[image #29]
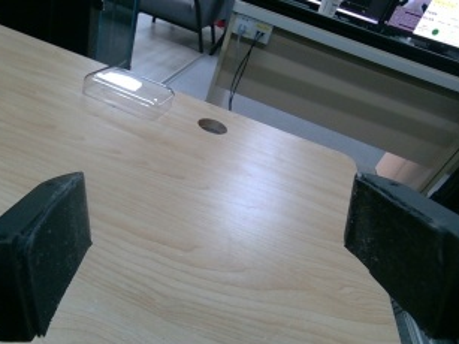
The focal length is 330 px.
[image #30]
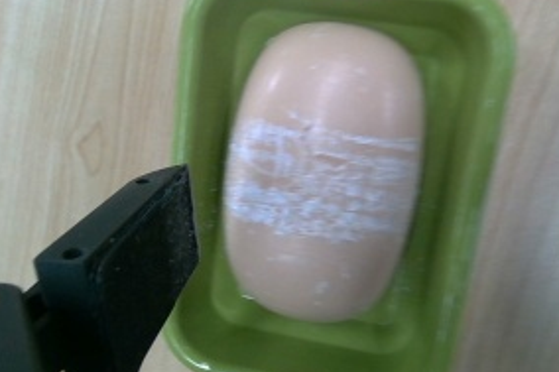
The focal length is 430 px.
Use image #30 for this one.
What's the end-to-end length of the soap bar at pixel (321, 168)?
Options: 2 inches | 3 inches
3 inches

